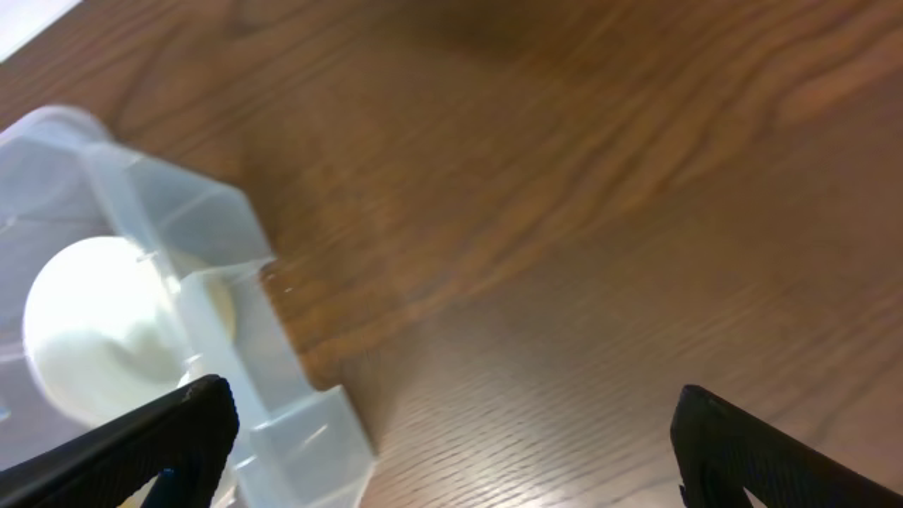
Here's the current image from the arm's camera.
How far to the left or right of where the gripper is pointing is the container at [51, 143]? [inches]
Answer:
Left by 7.5 inches.
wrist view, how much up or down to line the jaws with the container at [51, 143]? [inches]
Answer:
Up by 1.1 inches.
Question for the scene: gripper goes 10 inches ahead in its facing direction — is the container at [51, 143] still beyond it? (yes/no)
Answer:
No.
